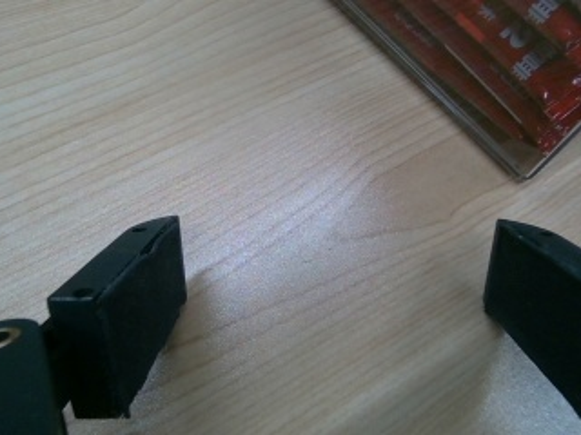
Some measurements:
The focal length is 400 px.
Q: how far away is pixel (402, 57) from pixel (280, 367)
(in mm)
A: 112 mm.
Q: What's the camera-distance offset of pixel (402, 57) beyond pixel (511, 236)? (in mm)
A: 58 mm.
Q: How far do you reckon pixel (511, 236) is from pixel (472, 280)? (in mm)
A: 28 mm.
